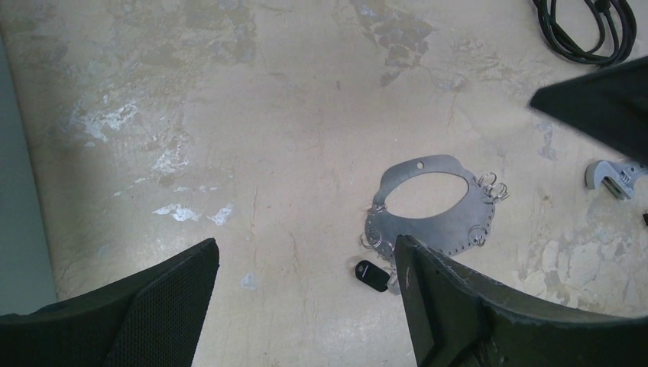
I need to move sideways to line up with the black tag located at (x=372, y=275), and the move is 2.1 inches right.
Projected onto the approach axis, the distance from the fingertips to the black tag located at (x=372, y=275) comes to 3.1 inches.
